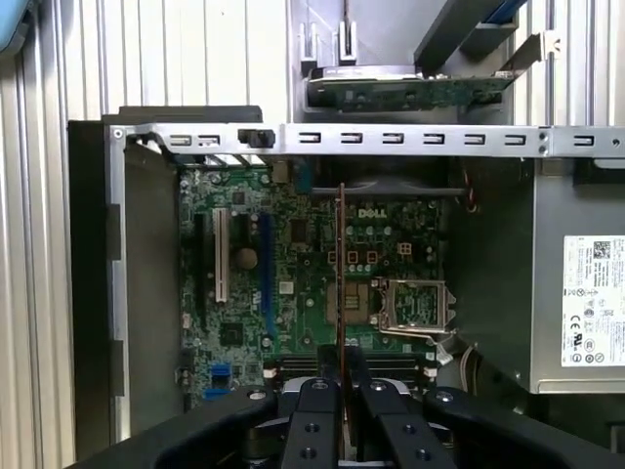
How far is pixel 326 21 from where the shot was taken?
1.191ft

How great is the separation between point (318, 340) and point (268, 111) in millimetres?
224

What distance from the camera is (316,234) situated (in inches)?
14.36

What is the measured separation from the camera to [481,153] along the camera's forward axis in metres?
0.20

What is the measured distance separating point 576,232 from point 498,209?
0.171 feet

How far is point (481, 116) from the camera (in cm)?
36.9

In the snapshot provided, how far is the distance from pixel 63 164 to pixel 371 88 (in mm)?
298

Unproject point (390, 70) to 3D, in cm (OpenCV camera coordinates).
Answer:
(5.9, -12.9, 29.6)

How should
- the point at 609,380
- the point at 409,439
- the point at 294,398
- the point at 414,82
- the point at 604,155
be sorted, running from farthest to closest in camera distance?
the point at 414,82 → the point at 609,380 → the point at 604,155 → the point at 294,398 → the point at 409,439

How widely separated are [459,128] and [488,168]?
86 mm

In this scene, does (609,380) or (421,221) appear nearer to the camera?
(609,380)

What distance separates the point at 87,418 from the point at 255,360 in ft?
0.57

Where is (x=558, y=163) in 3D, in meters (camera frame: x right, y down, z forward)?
(0.141, -0.043, 0.220)

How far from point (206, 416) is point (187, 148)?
0.486 feet

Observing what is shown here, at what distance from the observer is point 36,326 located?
377 mm

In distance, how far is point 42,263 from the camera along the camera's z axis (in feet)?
1.22

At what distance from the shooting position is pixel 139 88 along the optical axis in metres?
0.37

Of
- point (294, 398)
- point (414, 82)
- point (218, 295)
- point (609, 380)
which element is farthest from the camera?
point (218, 295)

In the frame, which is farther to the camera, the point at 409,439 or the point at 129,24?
the point at 129,24

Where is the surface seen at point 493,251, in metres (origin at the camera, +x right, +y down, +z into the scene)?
(0.129, 0.009, 0.275)

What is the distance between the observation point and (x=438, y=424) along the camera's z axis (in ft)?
0.33

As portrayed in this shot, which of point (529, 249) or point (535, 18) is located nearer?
point (529, 249)

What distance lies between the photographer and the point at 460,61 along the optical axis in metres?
0.37
